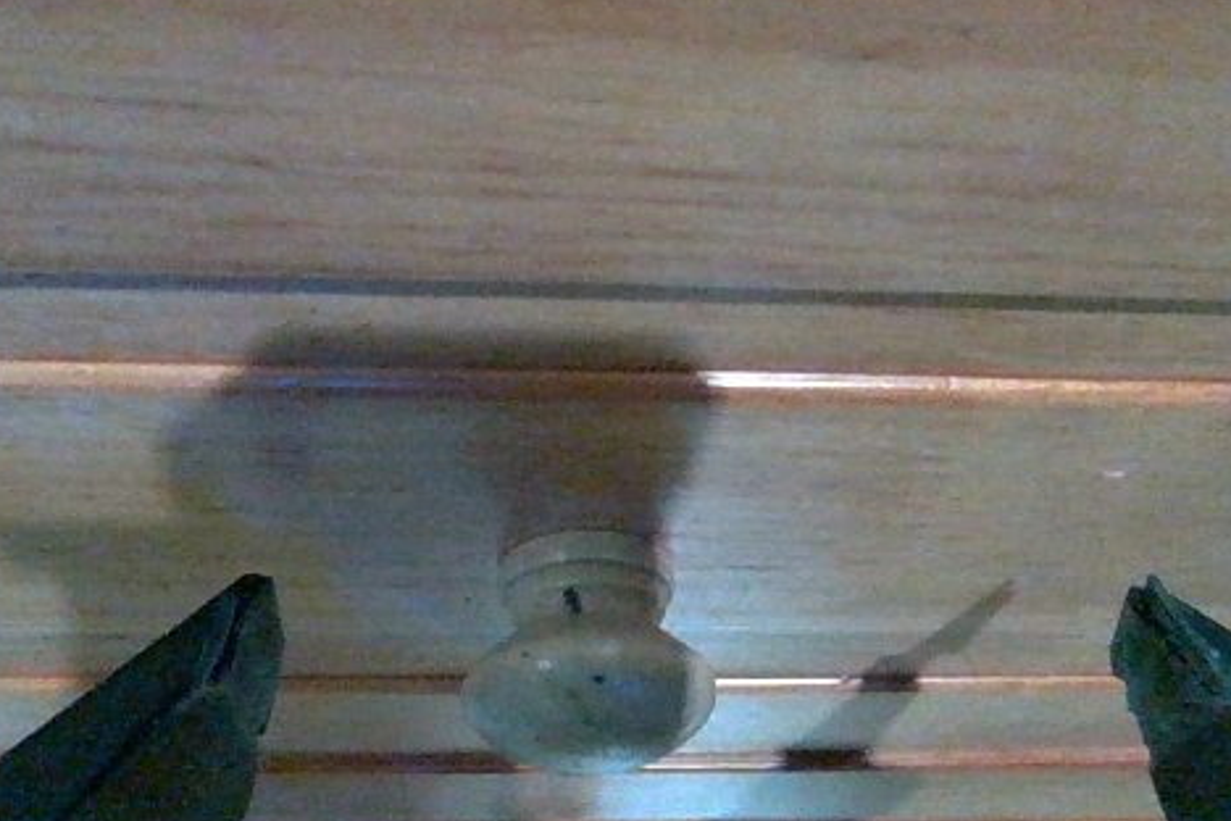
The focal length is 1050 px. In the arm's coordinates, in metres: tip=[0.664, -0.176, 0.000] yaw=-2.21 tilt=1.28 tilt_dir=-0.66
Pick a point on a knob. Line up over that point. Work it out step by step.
Knob: at (582, 672)
Spot straight below the gripper: (693, 622)
Gap right in the image ~ -0.011 m
Gap up in the image ~ -0.008 m
Image right, in the arm's axes = (cos(yaw), sin(yaw)) = (cos(-2.21), sin(-2.21)) = (-0.597, -0.803)
Image up, in the arm's axes = (-sin(yaw), cos(yaw)) = (0.803, -0.597)
Move = gap right * image right + gap up * image up = -0.011 * (-0.597, -0.803) + (-0.008) * (0.803, -0.597) = (0.000, 0.014) m
Target = tip + move = (0.664, -0.176) + (0.000, 0.014) = (0.664, -0.162) m
Distance to move = sqrt(0.000**2 + 0.014**2) = 0.014 m
Lined up before the move (within 0.02 m)? 0.014 < 0.02, so yes
